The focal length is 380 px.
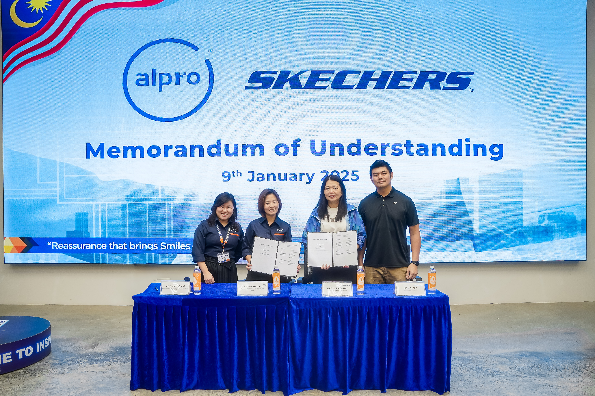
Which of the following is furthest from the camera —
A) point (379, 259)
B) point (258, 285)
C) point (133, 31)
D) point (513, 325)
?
point (133, 31)

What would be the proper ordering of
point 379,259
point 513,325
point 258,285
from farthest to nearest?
point 513,325, point 379,259, point 258,285

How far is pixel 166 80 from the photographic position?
177 inches

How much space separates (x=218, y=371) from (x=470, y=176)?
140 inches

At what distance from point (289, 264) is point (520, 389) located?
1714 mm

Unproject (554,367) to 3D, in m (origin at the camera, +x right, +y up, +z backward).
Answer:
(1.91, -1.26, -2.80)

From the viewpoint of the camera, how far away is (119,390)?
2.46 m

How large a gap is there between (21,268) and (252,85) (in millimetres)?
3635

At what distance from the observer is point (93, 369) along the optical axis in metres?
2.81

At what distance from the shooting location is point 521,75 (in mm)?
4480

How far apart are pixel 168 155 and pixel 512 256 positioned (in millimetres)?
4251

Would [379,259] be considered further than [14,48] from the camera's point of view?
No

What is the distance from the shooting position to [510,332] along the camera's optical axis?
3.59 metres

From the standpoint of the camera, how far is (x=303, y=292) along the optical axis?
2.48 m

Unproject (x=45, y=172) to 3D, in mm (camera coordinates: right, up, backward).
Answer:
(-3041, 303, -4539)

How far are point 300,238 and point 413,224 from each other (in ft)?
5.56

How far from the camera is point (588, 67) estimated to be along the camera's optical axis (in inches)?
181

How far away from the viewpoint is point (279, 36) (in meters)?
4.44

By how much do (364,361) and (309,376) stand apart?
359mm

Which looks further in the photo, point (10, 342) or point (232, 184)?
point (232, 184)

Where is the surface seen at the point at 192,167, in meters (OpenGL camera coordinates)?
(-1.24, 0.37, -4.47)

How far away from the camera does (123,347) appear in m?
3.26

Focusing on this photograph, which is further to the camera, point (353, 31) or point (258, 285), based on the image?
point (353, 31)
